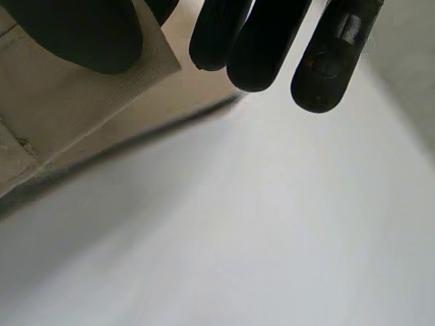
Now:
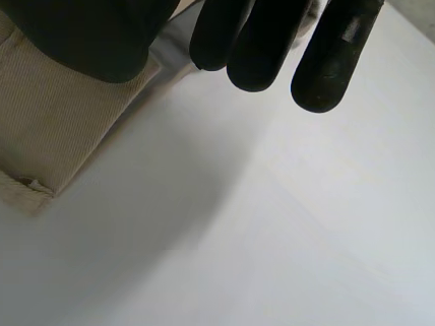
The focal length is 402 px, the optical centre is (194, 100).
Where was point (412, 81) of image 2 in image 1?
[327, 126]
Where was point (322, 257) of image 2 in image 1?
[139, 269]
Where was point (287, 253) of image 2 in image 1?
[103, 259]
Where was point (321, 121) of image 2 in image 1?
[199, 150]
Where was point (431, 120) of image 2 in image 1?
[328, 166]
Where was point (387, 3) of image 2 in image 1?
hidden
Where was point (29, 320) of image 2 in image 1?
out of view
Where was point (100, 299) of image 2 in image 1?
out of view
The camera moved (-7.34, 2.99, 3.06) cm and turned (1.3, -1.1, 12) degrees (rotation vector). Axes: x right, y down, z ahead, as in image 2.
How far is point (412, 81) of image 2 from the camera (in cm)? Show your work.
In image 1: (327, 126)
Lens distortion: small
Without the rotation = (327, 126) rotated by (-1.3, 1.1, -12) degrees = (339, 106)
Disparity in x = 339 - 412 = -73 px
Pixels from centre = 339 - 194 = 145 px
Depth = (focal length × move right - pixels from centre × move ahead) / disparity = (402 × (-7.34) - 145 × 3.06) / (-73) = (-2950.68 - 443.7) / (-73) = -3394.38 / (-73) = 46.5 cm
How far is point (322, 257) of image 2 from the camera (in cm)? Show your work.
In image 1: (139, 269)
Lens distortion: small
Without the rotation = (139, 269) rotated by (-1.3, 1.1, -12) degrees = (184, 287)
Disparity in x = 184 - 322 = -138 px
Pixels from centre = 184 - 194 = -10 px
Depth = (focal length × move right - pixels from centre × move ahead) / disparity = (402 × (-7.34) - (-10) × 3.06) / (-138) = (-2950.68 - (-30.6)) / (-138) = -2920.08 / (-138) = 21.2 cm
